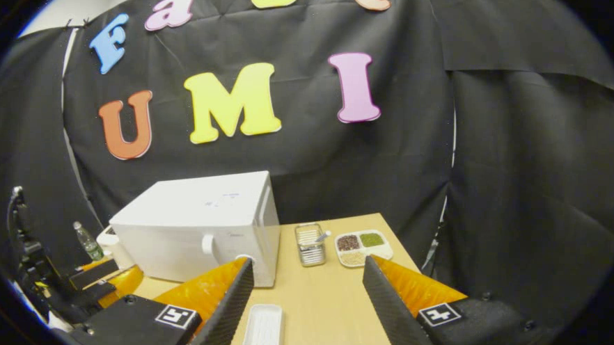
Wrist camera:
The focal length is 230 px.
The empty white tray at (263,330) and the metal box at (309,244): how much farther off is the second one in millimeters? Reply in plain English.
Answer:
Something like 271 mm.
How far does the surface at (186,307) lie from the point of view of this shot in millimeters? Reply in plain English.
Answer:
Approximately 74 mm.
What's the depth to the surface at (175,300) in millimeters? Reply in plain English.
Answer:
Its depth is about 77 mm.
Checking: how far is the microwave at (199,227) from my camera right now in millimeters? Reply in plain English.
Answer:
Its depth is about 419 mm.
